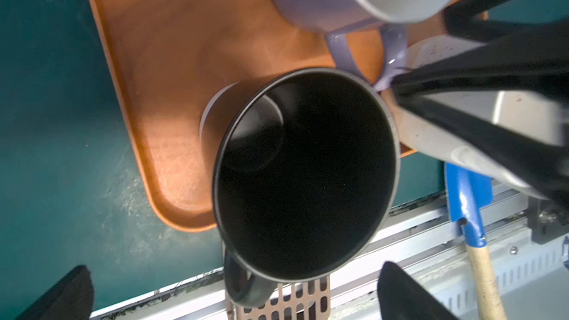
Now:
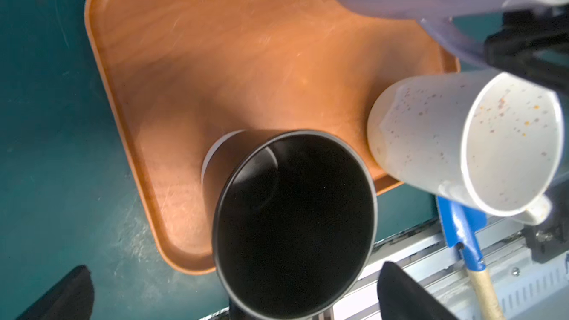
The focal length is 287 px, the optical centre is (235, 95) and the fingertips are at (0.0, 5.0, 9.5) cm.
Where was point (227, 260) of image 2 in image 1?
[227, 214]
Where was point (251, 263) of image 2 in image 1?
[254, 222]
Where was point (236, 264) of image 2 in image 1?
[237, 222]
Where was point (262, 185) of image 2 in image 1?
[266, 143]
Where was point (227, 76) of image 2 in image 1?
[234, 20]
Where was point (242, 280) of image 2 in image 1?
[244, 238]
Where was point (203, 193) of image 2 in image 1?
[201, 147]
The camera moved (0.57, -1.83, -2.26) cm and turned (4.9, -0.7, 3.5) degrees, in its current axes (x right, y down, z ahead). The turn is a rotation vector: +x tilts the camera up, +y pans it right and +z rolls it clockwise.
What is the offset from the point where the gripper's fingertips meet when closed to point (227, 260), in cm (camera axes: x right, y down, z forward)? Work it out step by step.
Match in image 1: (227, 214)
Lens distortion: small, but non-square pixels can throw off triangulation
Depth ≈ 14.5 cm
Right of the camera ≈ -0.4 cm
Down from the camera ≈ 7.8 cm
Offset = (right, down, depth) − fingertips = (-0.4, 7.8, 14.5) − (0.0, 5.0, 9.5) = (-0.4, 2.8, 5.0) cm
Between the fingers? no
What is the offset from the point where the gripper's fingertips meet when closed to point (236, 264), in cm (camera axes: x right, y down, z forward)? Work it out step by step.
Match in image 1: (237, 222)
Lens distortion: small, but non-square pixels can throw off triangulation
Depth ≈ 15.4 cm
Right of the camera ≈ 0.0 cm
Down from the camera ≈ 8.5 cm
Offset = (right, down, depth) − fingertips = (0.0, 8.5, 15.4) − (0.0, 5.0, 9.5) = (0.0, 3.5, 5.9) cm
Between the fingers? no
